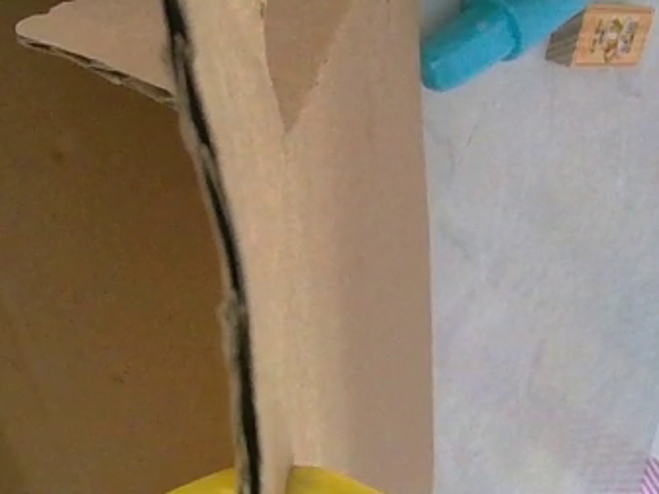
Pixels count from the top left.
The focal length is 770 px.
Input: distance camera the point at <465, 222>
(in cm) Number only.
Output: 38.2
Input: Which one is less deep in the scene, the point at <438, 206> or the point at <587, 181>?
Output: point at <438, 206>
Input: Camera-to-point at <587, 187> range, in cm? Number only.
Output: 44.3
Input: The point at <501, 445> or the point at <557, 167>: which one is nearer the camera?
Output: point at <557, 167>
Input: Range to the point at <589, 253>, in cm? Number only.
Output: 47.8
